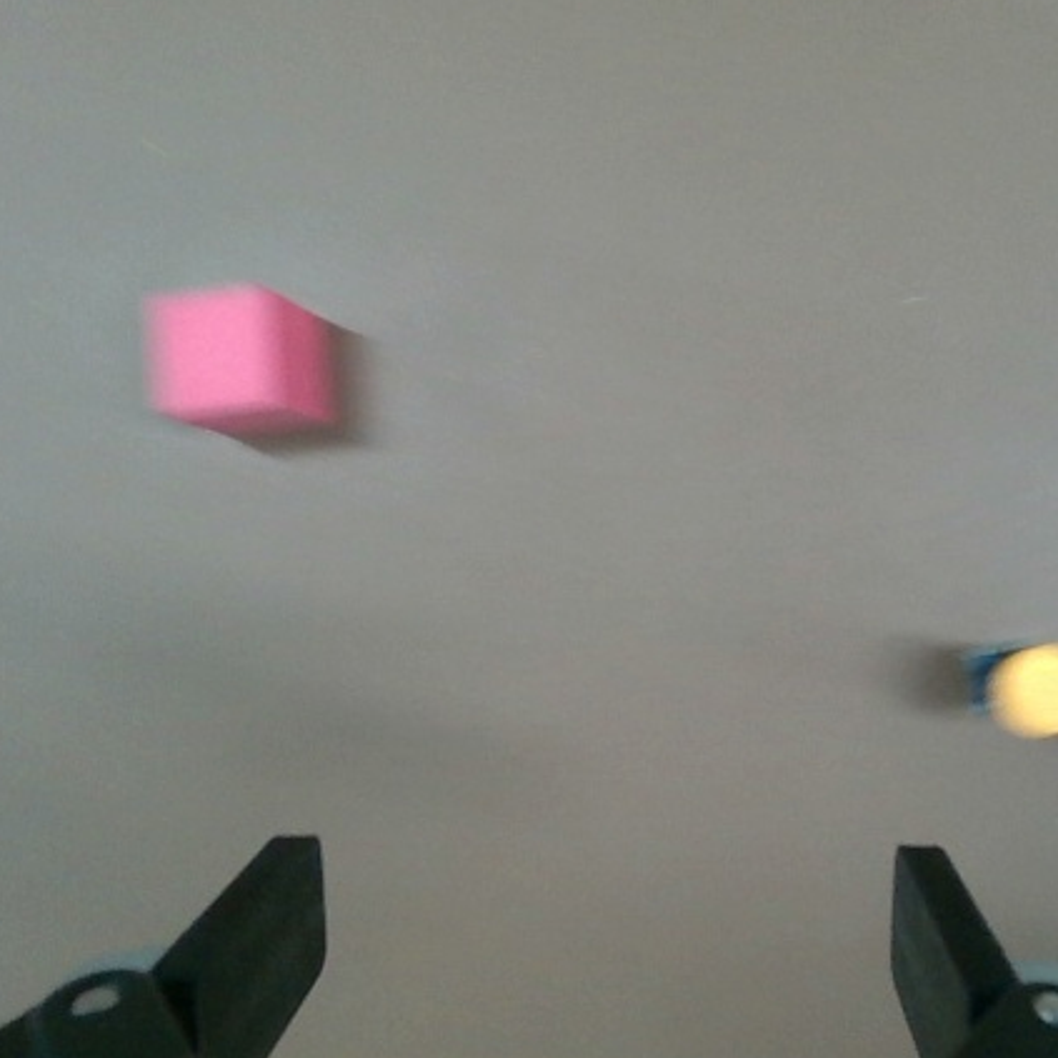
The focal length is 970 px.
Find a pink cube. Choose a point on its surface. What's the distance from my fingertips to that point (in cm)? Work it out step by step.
Where the fingertips would meet: at (609, 897), depth ~ 16.4 cm
Pink cube: at (238, 356), depth ~ 46.9 cm
Forward = object depth - fingertip depth = 46.9 - 16.4 = 30.5 cm
Right of the fingertips ~ -19.9 cm
Down from the fingertips ~ -14.7 cm
Straight-line distance = sqrt(forward**2 + right**2 + down**2) = sqrt(30.5**2 + (-19.9)**2 + (-14.7)**2) = 39.3 cm
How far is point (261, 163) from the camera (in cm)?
53.4
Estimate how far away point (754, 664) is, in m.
0.499
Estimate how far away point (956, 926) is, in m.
0.123
